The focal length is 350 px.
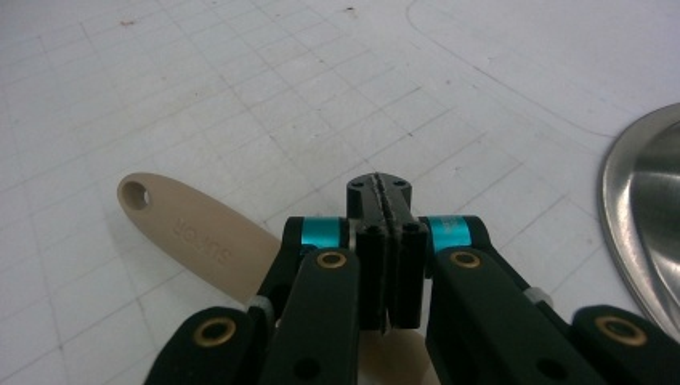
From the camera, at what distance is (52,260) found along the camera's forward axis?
124 mm

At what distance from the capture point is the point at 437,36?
0.623 feet

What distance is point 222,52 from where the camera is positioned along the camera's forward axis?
191 millimetres

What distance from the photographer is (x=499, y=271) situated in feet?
0.20

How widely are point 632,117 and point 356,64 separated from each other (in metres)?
0.13

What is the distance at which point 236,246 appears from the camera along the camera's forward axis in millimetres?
104

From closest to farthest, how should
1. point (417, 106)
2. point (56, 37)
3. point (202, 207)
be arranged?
point (202, 207)
point (417, 106)
point (56, 37)

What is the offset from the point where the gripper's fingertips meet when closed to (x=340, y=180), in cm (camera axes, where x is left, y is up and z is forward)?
(0.8, 1.1, 2.5)

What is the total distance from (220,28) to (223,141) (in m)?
0.09

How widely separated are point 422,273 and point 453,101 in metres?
0.11

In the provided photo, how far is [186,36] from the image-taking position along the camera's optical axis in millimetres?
202

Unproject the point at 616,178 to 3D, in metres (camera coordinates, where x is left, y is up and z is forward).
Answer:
(-0.102, 0.005, 0.127)

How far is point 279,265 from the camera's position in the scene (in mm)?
72

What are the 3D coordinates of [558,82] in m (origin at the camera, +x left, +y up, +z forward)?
(-0.104, 0.052, 0.164)

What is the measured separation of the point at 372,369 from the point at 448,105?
12.0cm

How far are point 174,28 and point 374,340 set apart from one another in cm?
21.4

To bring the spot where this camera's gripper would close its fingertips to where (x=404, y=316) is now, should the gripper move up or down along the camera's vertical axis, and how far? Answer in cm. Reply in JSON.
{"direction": "down", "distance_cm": 2.0}

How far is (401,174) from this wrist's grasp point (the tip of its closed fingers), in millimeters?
32

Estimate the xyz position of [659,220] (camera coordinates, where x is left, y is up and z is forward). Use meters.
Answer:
(-0.106, -0.010, 0.115)

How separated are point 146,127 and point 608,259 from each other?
0.19 m

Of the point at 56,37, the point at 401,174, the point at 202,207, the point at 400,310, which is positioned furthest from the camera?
the point at 56,37

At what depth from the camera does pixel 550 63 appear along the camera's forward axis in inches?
6.78

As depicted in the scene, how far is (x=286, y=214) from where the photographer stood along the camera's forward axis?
130 mm

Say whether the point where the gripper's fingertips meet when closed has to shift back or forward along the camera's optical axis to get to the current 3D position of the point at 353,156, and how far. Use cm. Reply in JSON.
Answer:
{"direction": "forward", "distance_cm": 3.1}

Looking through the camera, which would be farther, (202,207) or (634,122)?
(634,122)

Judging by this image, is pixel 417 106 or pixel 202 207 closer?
pixel 202 207

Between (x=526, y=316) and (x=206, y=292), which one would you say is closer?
(x=526, y=316)
